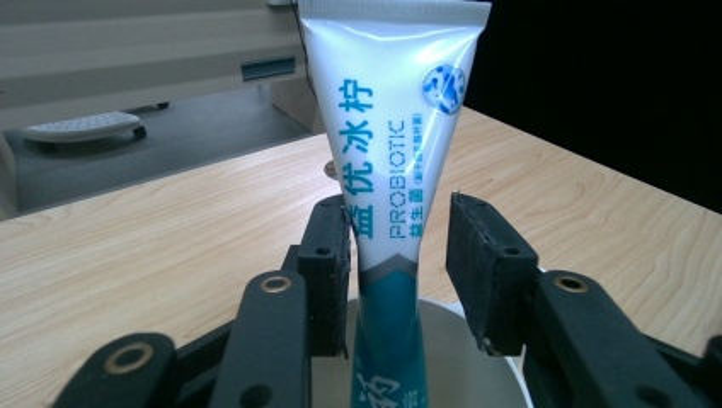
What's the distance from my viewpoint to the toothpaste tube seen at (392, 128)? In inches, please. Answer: About 3.2 inches from the camera.
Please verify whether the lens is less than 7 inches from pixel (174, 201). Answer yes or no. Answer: no
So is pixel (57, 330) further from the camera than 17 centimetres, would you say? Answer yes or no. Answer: yes
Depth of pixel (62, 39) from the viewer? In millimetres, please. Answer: 960 millimetres or so.
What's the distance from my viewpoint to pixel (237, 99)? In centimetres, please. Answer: 201.9 centimetres, roughly.
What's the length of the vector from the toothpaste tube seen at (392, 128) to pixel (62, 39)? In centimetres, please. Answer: 125.1 centimetres or so.
